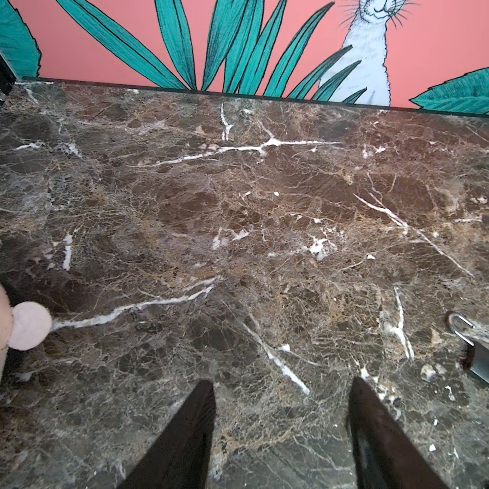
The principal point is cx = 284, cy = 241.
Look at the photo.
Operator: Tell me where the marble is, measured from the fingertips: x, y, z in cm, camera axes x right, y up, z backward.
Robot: -3.5, 4.3, -21.9
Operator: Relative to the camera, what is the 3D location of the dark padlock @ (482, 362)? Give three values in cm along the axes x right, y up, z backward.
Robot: 20.4, -11.8, -27.3
